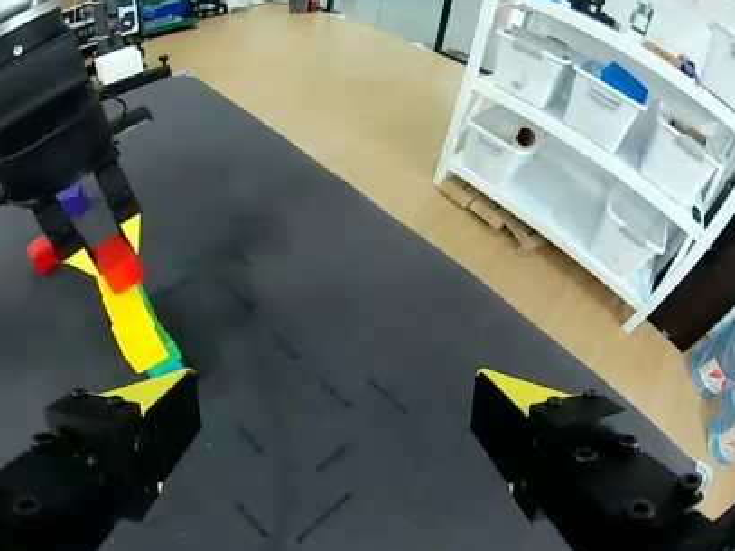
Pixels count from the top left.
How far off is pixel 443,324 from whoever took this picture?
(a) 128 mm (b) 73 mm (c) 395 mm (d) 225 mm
c
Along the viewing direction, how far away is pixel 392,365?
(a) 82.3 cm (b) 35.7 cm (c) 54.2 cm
b
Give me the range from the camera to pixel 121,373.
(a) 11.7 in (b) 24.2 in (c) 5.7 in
a
